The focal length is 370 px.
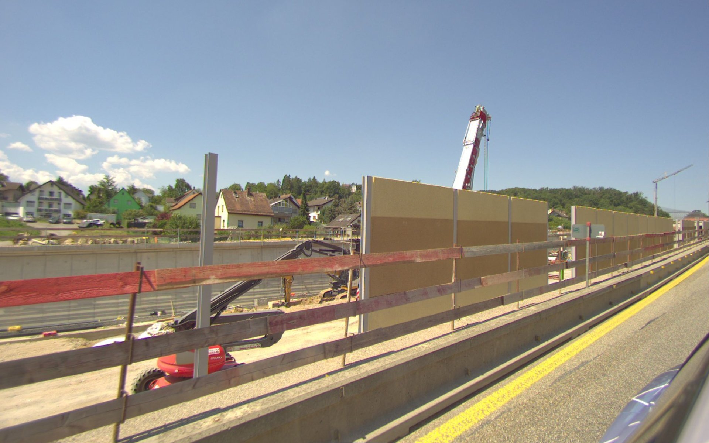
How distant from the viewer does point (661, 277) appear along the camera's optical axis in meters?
8.87

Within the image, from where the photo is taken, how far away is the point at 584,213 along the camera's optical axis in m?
25.7

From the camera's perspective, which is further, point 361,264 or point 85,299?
point 85,299

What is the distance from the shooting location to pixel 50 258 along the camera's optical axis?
2300 centimetres

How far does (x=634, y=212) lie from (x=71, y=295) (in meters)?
47.4

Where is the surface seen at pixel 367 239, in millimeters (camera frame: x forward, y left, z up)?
(11570, -564, -679)

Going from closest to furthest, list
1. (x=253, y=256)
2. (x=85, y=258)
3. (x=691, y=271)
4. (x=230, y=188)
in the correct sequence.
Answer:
1. (x=691, y=271)
2. (x=85, y=258)
3. (x=253, y=256)
4. (x=230, y=188)

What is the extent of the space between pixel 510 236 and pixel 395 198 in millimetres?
8649

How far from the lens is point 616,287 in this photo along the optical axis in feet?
20.2

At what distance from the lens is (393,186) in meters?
12.4

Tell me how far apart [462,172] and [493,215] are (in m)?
9.36

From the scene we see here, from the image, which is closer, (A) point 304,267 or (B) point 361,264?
(B) point 361,264

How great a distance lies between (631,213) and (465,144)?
20.7 metres

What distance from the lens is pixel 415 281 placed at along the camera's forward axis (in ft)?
42.7

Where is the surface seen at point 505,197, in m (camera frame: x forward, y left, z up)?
(17.79, -7.56, 0.91)

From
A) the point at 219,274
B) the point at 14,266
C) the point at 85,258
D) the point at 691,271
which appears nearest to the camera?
the point at 691,271

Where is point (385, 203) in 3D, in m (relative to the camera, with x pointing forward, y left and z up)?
(12.12, -1.19, 0.43)

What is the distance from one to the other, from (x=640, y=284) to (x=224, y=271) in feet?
92.0

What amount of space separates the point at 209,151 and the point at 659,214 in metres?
55.2

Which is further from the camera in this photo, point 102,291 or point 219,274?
point 219,274

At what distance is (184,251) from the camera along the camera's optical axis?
28.4m

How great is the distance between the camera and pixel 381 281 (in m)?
11.9

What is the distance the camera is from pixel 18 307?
70.7 ft
